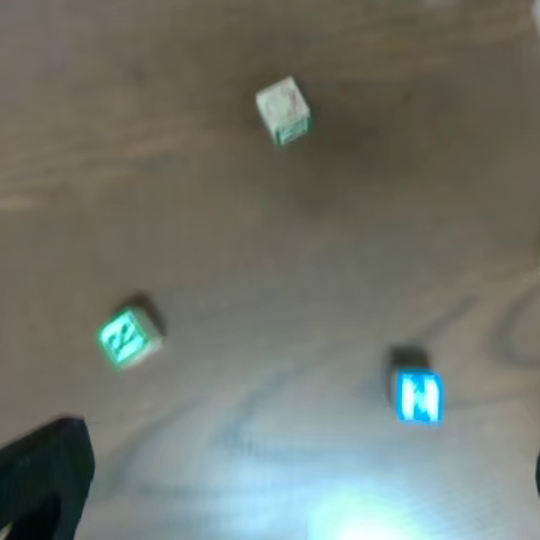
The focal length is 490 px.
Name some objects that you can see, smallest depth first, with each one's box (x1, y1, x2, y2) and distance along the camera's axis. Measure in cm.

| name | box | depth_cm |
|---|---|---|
| blue letter cube | [394, 369, 442, 424] | 32.7 |
| green letter cube | [99, 308, 162, 369] | 33.3 |
| white cube | [256, 76, 310, 146] | 34.9 |

